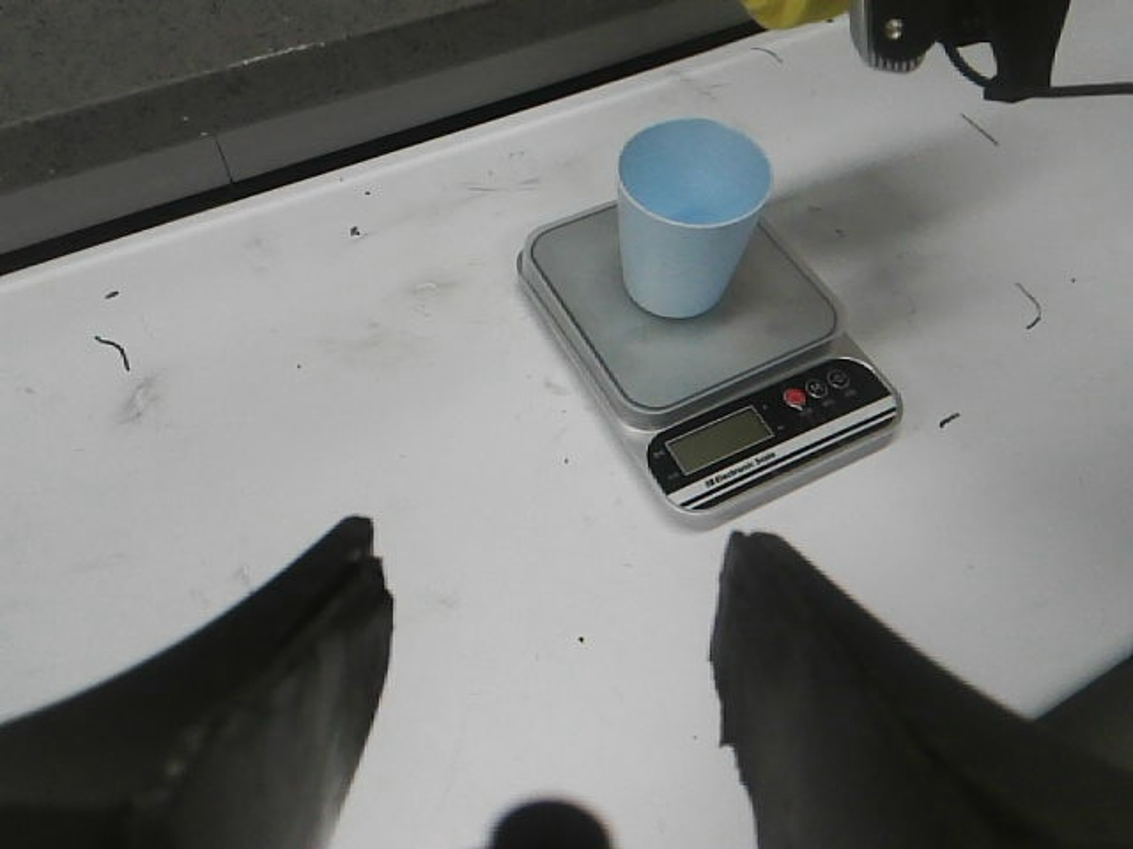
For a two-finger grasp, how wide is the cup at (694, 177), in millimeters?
~67 millimeters
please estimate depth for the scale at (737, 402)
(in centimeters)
~45.6 centimeters
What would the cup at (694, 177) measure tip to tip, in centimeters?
~9.9 centimeters
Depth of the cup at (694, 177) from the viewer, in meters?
~0.457 meters
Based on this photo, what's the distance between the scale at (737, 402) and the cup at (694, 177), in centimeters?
~12.0 centimeters
